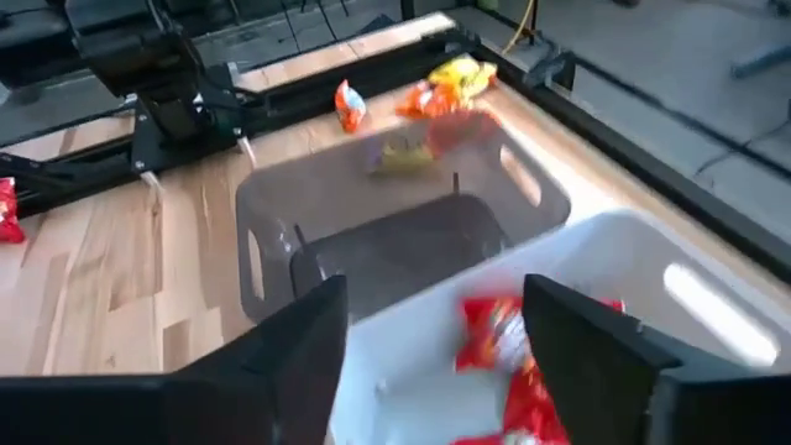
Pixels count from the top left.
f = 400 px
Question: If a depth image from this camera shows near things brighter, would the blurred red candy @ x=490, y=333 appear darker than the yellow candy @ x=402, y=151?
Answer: No

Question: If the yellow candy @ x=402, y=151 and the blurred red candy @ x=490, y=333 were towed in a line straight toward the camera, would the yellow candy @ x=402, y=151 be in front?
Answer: No

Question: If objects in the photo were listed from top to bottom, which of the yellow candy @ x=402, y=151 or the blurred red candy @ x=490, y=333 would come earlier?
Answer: The yellow candy

